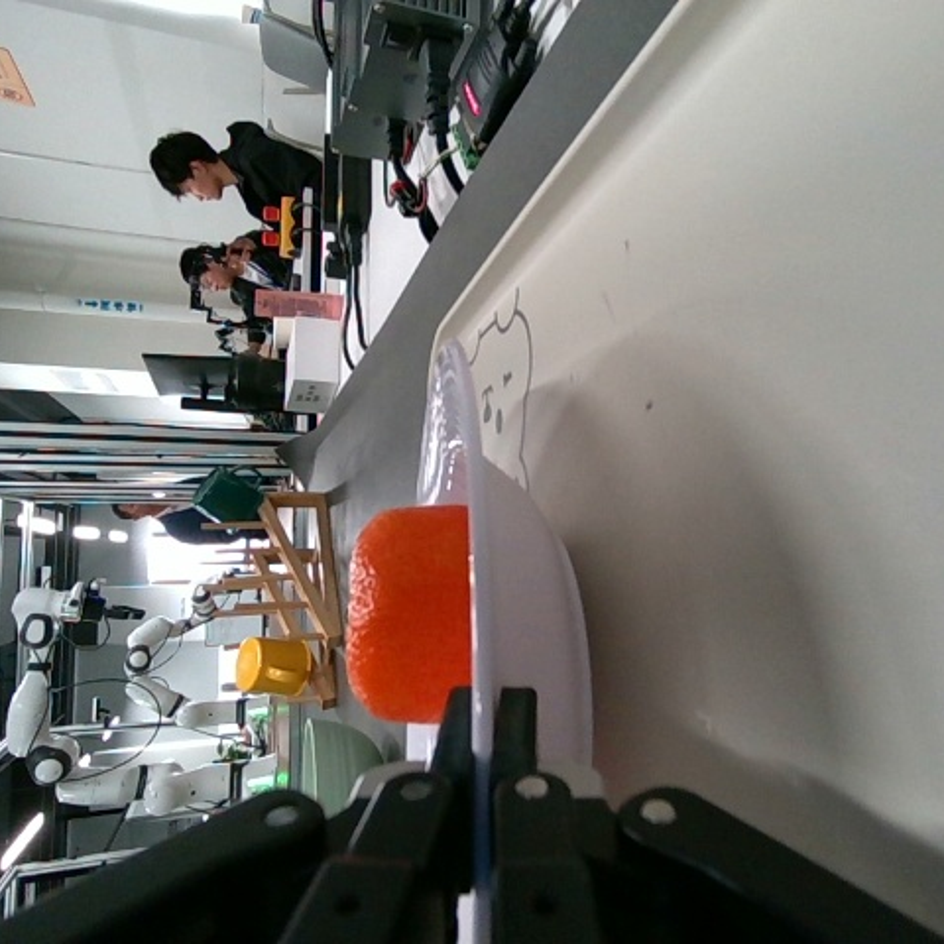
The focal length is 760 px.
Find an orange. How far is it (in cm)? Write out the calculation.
Location: (410, 657)
Opposite edges: (409, 508), (409, 720)
Apparent size = 720 - 508 = 212 px
Physical size ≈ 5.6 cm
Distance from the camera = focal length × physical size / apparent size = 760 × 5.6 / 212 = 20.1 cm
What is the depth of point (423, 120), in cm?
51.1
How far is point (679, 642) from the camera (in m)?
0.183
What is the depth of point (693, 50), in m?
0.182
